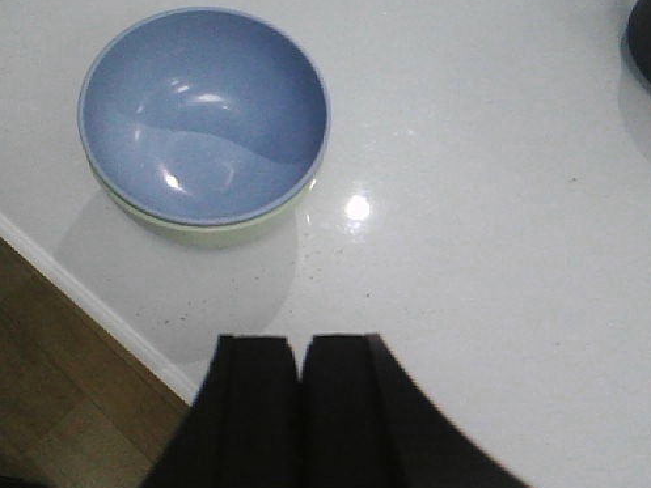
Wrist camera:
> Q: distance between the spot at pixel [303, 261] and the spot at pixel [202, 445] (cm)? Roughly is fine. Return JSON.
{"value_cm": 30}
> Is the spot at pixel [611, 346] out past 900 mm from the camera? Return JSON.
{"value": false}
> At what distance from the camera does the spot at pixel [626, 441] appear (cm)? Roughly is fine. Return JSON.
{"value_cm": 36}
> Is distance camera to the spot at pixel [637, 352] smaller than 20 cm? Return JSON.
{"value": false}
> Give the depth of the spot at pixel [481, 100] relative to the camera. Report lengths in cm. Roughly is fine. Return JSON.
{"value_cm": 47}
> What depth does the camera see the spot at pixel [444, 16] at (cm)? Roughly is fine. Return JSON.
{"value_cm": 51}
